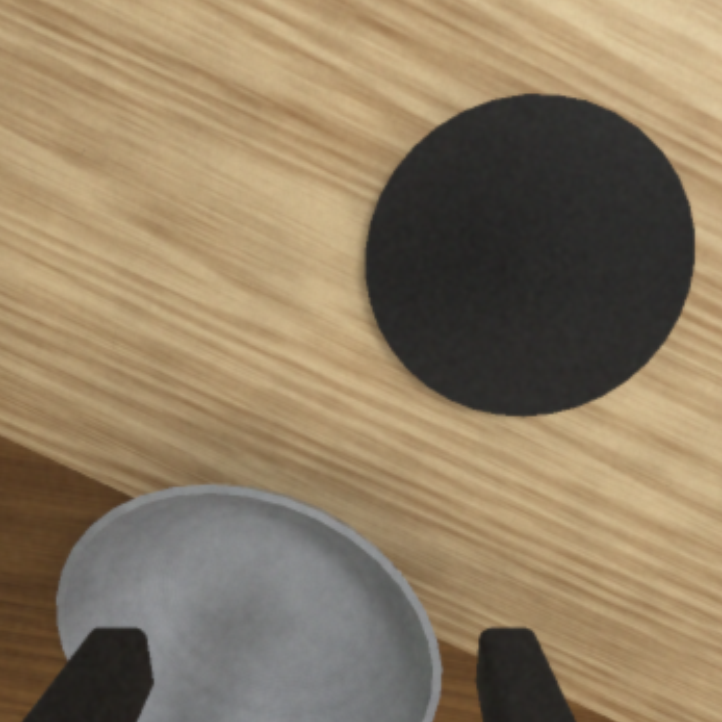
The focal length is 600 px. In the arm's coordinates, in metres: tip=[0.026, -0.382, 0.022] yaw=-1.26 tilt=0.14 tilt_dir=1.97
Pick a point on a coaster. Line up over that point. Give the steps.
Coaster: at (529, 254)
Going straight down, the gripper lands at: (401, 380)
Gap right in the image ≈ 0.037 m
Gap up in the image ≈ 0.045 m
Image right, in the arm's axes = (cos(yaw), sin(yaw)) = (cos(-1.26), sin(-1.26)) = (0.306, -0.952)
Image up, in the arm's axes = (-sin(yaw), cos(yaw)) = (0.952, 0.306)
Move = gap right × image right + gap up × image up = 0.037 × (0.306, -0.952) + 0.045 × (0.952, 0.306) = (0.054, -0.021) m
Goal = tip + move = (0.026, -0.382) + (0.054, -0.021) = (0.080, -0.403) m
Distance to move = √(0.054² + (-0.021)²) = 0.058 m
Lined up before moving (within 0.02 m)? 0.058 ≥ 0.02, so no
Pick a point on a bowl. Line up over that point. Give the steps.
Bowl: at (259, 637)
Going straight down, the gripper lands at: (401, 380)
Gap right in the image ≈ -0.055 m
Gap up in the image ≈ -0.114 m
Image right, in the arm's axes = (cos(yaw), sin(yaw)) = (cos(-1.26), sin(-1.26)) = (0.306, -0.952)
Image up, in the arm's axes = (-sin(yaw), cos(yaw)) = (0.952, 0.306)
Move = gap right × image right + gap up × image up = -0.055 × (0.306, -0.952) + (-0.114) × (0.952, 0.306) = (-0.125, 0.017) m
Goal = tip + move = (0.026, -0.382) + (-0.125, 0.017) = (-0.099, -0.365) m
Distance to move = √((-0.125)² + 0.017²) = 0.126 m
Lined up before moving (within 0.02 m)? 0.126 ≥ 0.02, so no
